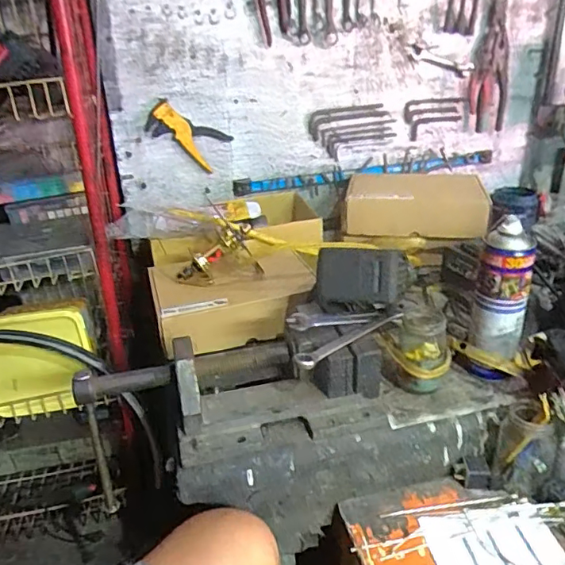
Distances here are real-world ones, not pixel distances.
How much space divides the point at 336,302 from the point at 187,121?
56.8cm

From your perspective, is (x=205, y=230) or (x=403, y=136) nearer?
(x=205, y=230)

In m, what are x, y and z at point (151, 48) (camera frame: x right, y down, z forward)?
(-0.253, -0.453, 1.022)

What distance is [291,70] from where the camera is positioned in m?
1.092

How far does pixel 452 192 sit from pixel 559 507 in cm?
63.1

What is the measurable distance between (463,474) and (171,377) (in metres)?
0.388

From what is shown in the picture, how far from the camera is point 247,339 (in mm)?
828

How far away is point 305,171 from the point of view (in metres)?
1.200

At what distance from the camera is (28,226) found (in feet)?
3.157

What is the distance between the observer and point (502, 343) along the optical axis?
0.709 meters

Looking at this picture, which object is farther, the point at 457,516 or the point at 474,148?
the point at 474,148

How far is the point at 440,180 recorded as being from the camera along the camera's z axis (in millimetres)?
1093

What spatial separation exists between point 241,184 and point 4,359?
1.916 ft

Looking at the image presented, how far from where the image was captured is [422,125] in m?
1.224

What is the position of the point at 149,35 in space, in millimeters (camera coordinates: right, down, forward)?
(-255, -475, 1012)

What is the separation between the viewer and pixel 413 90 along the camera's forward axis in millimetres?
1172

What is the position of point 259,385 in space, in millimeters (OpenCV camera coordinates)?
(-31, 136, 697)

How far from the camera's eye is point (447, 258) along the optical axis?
95.1 cm

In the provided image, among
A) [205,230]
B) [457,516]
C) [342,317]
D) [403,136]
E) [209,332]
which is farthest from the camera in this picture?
[403,136]

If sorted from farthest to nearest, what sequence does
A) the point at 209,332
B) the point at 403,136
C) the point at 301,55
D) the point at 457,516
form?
the point at 403,136 > the point at 301,55 > the point at 209,332 > the point at 457,516

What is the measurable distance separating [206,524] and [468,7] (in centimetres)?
112.0

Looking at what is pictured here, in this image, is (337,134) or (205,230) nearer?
(205,230)

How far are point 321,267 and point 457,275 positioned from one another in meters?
0.358
